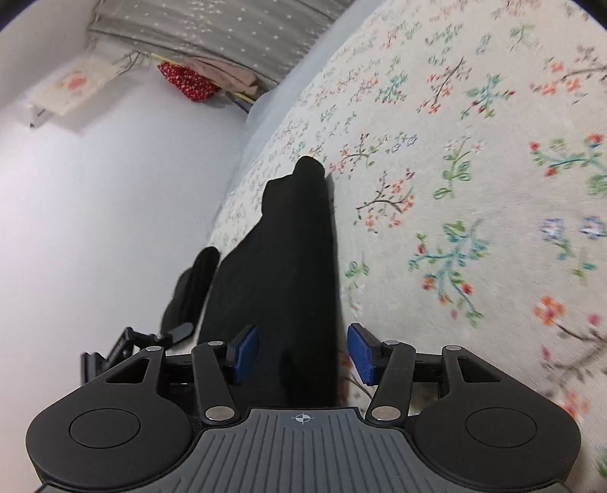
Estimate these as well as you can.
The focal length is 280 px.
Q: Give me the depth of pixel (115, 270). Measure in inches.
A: Around 49 in
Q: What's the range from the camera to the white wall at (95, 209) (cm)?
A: Around 126 cm
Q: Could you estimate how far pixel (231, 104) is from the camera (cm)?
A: Around 229 cm
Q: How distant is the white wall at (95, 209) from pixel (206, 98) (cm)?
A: Around 147 cm
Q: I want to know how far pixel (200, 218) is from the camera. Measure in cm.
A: Around 172 cm
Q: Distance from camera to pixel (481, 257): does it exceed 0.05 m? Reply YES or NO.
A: YES
